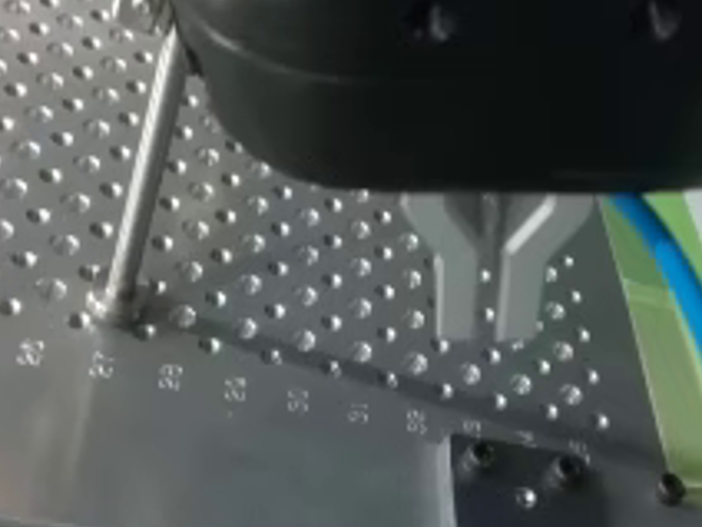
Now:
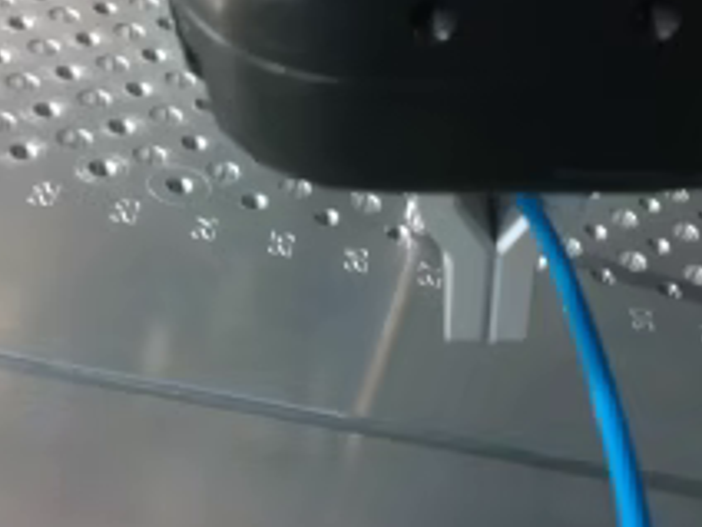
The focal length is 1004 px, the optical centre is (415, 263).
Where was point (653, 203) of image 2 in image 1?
[336, 279]
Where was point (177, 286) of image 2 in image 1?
out of view
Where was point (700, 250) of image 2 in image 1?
[369, 326]
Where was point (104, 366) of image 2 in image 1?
out of view
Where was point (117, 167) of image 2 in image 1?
out of view
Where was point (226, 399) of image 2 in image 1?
out of view
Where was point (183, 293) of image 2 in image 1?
out of view
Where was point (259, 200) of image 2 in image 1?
out of view
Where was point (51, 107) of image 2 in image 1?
out of view
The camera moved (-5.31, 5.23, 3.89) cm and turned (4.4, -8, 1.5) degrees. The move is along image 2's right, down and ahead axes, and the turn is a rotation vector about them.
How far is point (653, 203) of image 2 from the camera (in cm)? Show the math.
Match in image 1: (336, 279)
Lens distortion: small
With the camera's turn undone = (336, 279) rotated by (-4.4, 8, -1.5) degrees = (478, 357)
Shift in x = 478 - 653 = -175 px
Pixels from centre = 478 - 415 = 63 px
Depth = (focal length * move right - pixels from centre * move ahead) / shift = (1004 * (-5.31) - 63 * 3.89) / (-175) = (-5331.24 - 245.07) / (-175) = -5576.31 / (-175) = 31.9 cm
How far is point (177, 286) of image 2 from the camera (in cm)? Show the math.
Match in image 1: out of view, so can't triangulate
Depth by eye ≈ 24.1 cm
